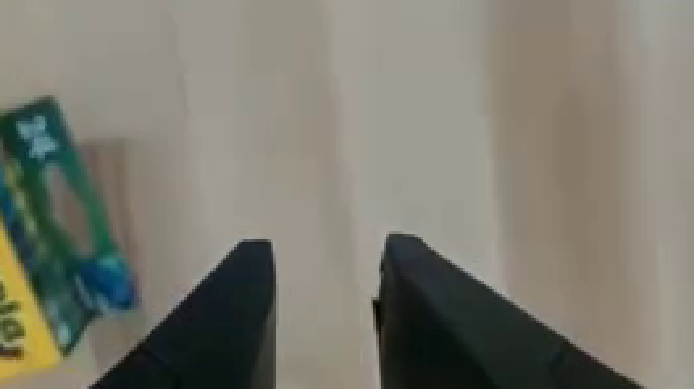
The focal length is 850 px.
Prompt: Along the viewing direction, how far away is the spot at column 98, row 90?
Response: The camera is 0.249 m from the spot at column 98, row 90.

Prompt: Has the spot at column 550, row 285 got more than 0.2 m of space between it and the camera?
Response: yes

Prompt: Guess how far the spot at column 203, row 53 is from the lens.
Response: 0.247 m.

Prompt: How far off is the spot at column 661, row 177 from whoever took this picture?
Response: The camera is 0.261 m from the spot at column 661, row 177.

Prompt: Guess how far the spot at column 387, row 219 is from the lens.
Response: The camera is 0.263 m from the spot at column 387, row 219.

Prompt: What's the camera depth reading for the spot at column 385, row 159?
Response: It's 0.257 m away.

